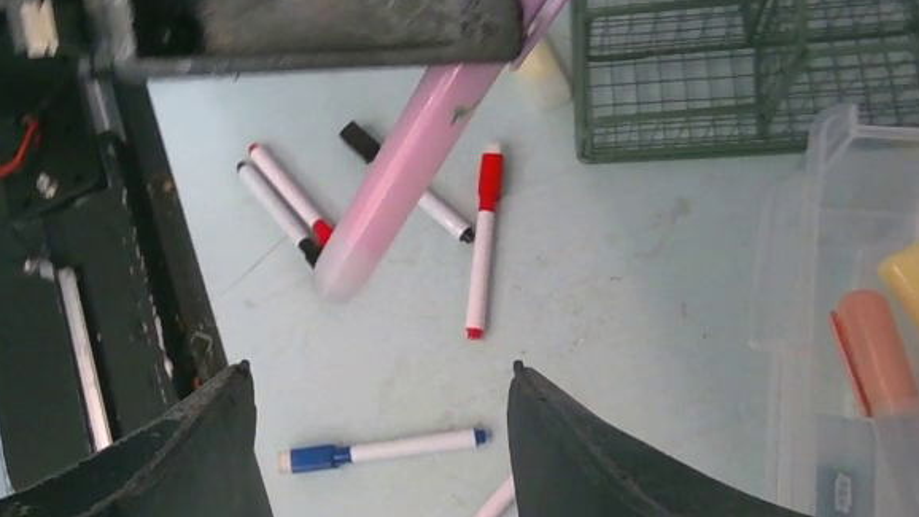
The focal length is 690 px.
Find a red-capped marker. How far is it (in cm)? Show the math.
Location: (492, 164)
Edges: (475, 340), (494, 145)
Apparent size = sqrt((494 - 475)^2 + (340 - 145)^2) = 196 px
Real size ≈ 11.0 cm
Distance = focal length * real size / apparent size = 690 * 11.0 / 196 = 38.7 cm
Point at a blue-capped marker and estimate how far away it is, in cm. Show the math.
Location: (328, 455)
Edges: (281, 463), (488, 432)
Apparent size = sqrt((488 - 281)^2 + (463 - 432)^2) = 209 px
Real size ≈ 11.2 cm
Distance = focal length * real size / apparent size = 690 * 11.2 / 209 = 37.0 cm
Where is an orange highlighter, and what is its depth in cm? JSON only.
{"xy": [860, 317], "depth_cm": 24.9}
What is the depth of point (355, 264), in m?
0.175
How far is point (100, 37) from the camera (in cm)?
13.9
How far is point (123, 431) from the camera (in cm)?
40.7
